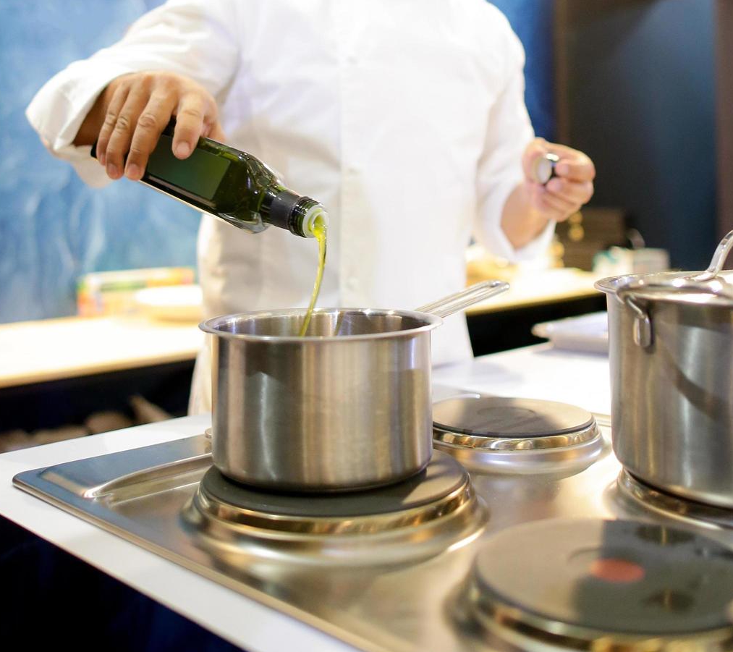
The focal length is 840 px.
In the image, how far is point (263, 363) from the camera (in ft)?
1.97

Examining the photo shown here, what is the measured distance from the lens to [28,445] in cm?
185

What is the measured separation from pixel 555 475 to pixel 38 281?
6.99 ft

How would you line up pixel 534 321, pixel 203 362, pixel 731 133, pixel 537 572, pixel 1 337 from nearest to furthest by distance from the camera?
pixel 537 572
pixel 203 362
pixel 1 337
pixel 534 321
pixel 731 133

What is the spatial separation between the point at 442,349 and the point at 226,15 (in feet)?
2.33

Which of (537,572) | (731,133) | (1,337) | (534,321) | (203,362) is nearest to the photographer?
(537,572)

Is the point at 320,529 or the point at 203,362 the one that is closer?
the point at 320,529

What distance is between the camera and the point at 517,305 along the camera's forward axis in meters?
2.76

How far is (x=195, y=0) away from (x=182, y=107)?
0.59 meters

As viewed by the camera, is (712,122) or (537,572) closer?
(537,572)

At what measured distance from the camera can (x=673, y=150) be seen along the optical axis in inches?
161

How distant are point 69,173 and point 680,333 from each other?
2288 millimetres

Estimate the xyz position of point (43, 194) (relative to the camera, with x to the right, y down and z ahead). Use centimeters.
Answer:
(-95, -39, 249)

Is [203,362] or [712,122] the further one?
[712,122]

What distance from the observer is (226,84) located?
1515 millimetres

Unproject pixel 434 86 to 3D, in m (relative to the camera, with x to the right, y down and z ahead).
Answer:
(0.13, -0.45, 1.57)

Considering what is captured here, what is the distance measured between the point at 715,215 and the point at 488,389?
10.8ft

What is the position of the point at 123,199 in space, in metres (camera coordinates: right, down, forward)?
(-0.76, -0.40, 2.65)

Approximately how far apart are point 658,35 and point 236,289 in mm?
3365

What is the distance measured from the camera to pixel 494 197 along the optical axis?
5.73ft

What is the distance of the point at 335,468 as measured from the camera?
599mm

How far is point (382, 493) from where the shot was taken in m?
0.62

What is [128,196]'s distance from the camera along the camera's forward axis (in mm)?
2659
